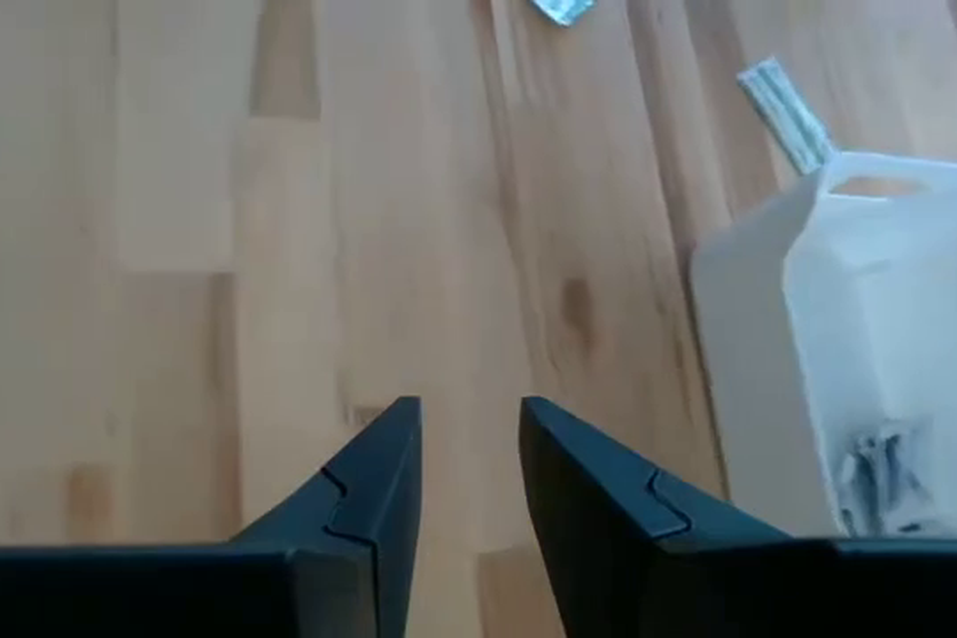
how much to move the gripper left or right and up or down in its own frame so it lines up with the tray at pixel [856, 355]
238 mm right; 77 mm down
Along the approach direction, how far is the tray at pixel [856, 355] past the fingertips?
about 202 mm
